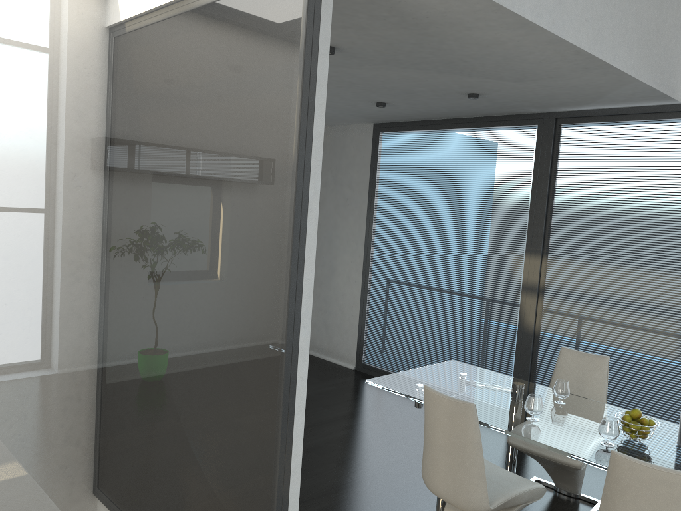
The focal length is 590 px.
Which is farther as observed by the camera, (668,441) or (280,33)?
(668,441)

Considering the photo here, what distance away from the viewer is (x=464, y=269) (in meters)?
5.52

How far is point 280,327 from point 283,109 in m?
0.74

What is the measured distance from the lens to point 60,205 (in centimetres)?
149

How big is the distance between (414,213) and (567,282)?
5.63 feet

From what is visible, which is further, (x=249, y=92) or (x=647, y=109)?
(x=647, y=109)

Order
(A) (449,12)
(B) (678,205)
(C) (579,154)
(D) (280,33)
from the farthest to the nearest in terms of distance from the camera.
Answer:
(C) (579,154) > (B) (678,205) > (A) (449,12) > (D) (280,33)

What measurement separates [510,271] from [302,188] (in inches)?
141

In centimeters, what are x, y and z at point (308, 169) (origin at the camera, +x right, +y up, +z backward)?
(-11, 30, -204)

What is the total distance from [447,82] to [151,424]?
3.15m

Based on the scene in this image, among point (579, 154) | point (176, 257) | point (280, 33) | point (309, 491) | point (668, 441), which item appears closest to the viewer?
point (176, 257)

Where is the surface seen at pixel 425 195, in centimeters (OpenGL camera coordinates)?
(84, 59, -582)

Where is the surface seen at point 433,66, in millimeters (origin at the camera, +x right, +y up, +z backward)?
(576, 1162, -3635)

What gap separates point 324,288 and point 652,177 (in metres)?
3.70

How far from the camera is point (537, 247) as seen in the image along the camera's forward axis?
197 inches

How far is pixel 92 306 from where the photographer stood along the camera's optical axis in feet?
5.17

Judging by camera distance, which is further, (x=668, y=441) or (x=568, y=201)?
(x=568, y=201)

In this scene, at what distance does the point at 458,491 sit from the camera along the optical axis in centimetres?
281

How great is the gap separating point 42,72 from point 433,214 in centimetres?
465

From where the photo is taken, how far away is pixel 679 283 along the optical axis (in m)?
4.23

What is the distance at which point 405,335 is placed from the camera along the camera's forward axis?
239 inches

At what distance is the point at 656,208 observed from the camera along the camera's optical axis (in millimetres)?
4351

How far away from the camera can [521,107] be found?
4784 mm
